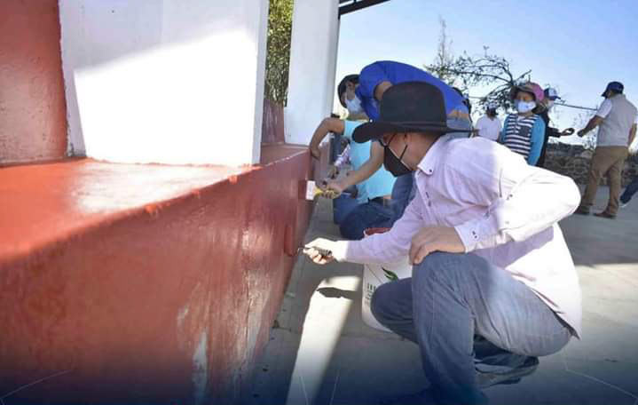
Q: Find the real distance, not the image one, between the white dress shirt at (489, 218) and the woman wearing face mask at (524, 123). Answer in feet. Use a full sentence.
A: The distance from the white dress shirt at (489, 218) to the woman wearing face mask at (524, 123) is 9.2 feet.
Q: I need to know which of the black wide-brim hat and the person in blue shirt at (367, 103) is farther from the camera. Use a full sentence.
A: Between the person in blue shirt at (367, 103) and the black wide-brim hat, the one that lies farther from the camera is the person in blue shirt.
Q: In the actual world, the person's sneaker at (508, 375) is how far from the black wide-brim hat at (407, 112), in feet? Use a full sentence.
A: The estimated distance from the black wide-brim hat at (407, 112) to the person's sneaker at (508, 375) is 3.0 feet.
Q: The white paint bucket length, in feet? Use a full sentence.
A: The longest measurement of the white paint bucket is around 1.3 feet.
Q: Which is at less depth: the woman wearing face mask at (524, 123) or the white paint bucket? Use a full sentence.
A: Between the woman wearing face mask at (524, 123) and the white paint bucket, the one closer to the camera is the white paint bucket.
